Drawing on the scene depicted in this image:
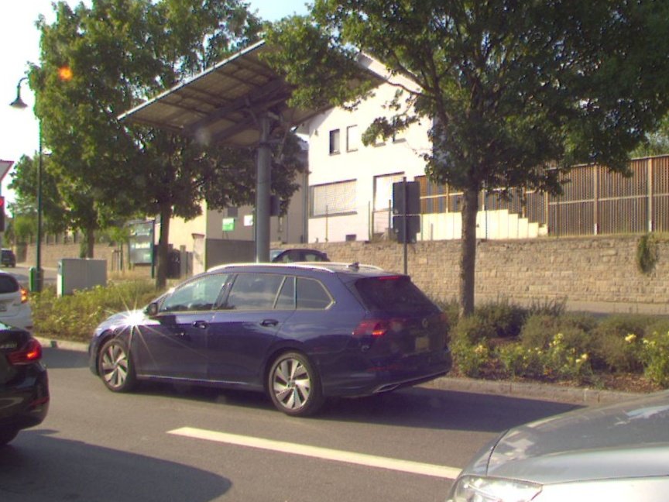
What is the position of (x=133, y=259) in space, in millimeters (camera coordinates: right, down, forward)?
(-13471, 585, 52078)

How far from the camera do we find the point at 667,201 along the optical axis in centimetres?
2476

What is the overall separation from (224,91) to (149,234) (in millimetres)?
36856

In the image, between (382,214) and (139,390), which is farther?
(382,214)

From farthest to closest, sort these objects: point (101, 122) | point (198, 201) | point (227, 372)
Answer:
1. point (198, 201)
2. point (101, 122)
3. point (227, 372)

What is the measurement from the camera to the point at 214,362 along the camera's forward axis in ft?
26.4

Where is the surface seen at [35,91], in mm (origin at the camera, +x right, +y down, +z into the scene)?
(-7337, -3771, 19123)

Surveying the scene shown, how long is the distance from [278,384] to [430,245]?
2315 cm

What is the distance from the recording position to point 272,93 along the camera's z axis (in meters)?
15.0

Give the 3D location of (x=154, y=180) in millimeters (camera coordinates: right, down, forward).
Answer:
(-4198, -1595, 18048)

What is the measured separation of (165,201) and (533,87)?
462 inches

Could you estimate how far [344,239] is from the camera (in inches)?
1652

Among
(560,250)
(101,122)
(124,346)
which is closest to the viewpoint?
(124,346)

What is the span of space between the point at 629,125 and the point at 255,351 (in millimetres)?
5488

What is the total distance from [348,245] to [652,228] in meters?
13.7

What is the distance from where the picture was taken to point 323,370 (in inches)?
285

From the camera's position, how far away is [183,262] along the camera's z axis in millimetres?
48098

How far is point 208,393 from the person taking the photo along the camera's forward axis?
29.4 ft

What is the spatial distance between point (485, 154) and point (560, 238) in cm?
1643

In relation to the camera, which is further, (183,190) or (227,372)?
(183,190)

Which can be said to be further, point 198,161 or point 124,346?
point 198,161

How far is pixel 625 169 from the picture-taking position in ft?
40.7

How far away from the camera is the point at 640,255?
23.0 meters
